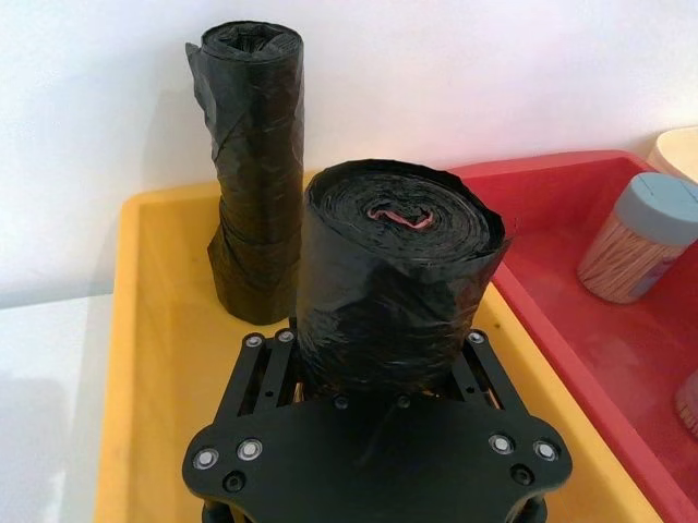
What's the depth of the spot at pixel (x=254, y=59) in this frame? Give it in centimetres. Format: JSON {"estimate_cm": 17.6}
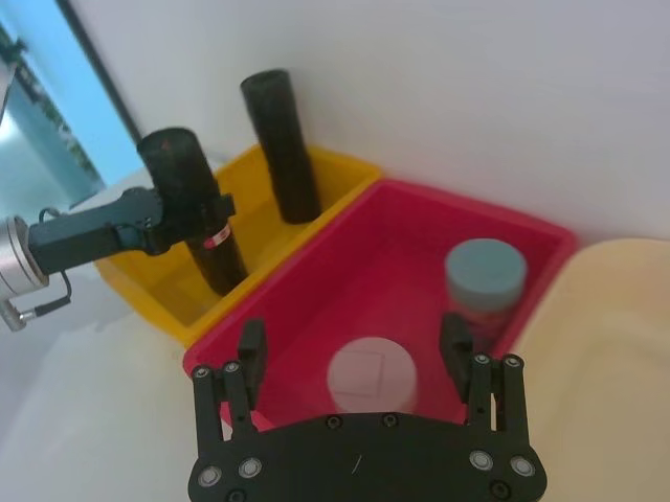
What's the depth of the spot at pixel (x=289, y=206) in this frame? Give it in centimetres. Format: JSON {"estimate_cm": 43.8}
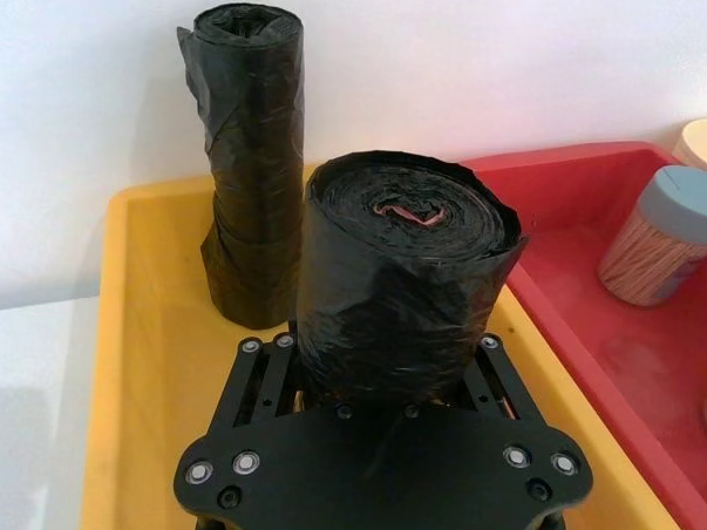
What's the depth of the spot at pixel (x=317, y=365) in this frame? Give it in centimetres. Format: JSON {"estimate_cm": 12.6}
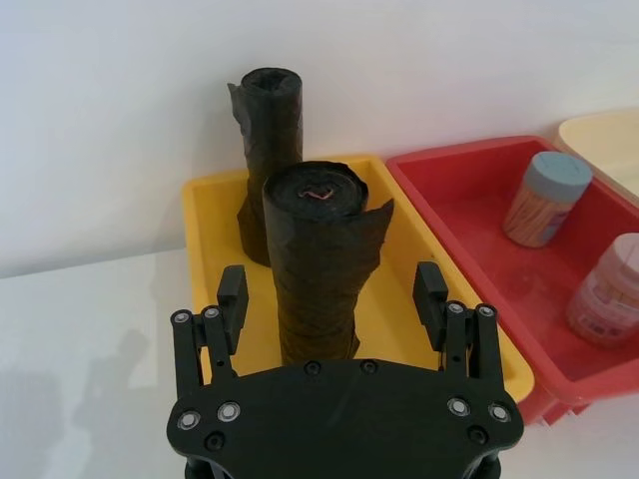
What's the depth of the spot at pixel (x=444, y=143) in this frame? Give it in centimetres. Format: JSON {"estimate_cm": 40.9}
